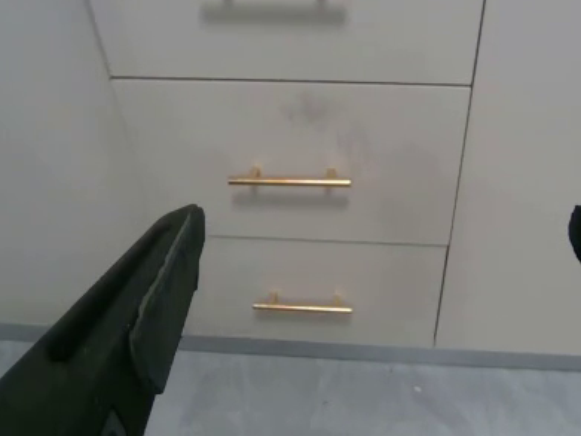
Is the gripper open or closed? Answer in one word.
Open

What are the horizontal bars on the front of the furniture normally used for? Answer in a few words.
Pulling it open

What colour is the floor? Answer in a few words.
Grey

Between point (113,54) and point (150,207), which is further from where the shot was taken?
Point (150,207), I'd say.

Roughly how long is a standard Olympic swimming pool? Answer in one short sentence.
An Olympic swimming pool is 50 metres long.

